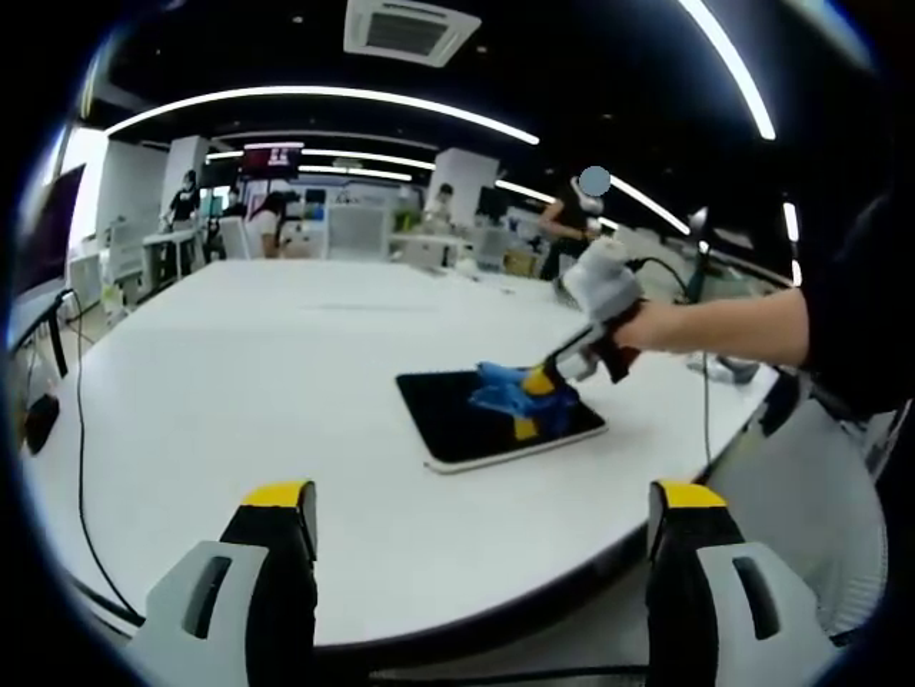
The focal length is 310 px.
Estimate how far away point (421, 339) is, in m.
0.51
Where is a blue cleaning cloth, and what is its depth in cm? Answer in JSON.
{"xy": [501, 394], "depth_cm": 37.1}
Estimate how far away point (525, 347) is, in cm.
57.1
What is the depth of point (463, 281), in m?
1.10
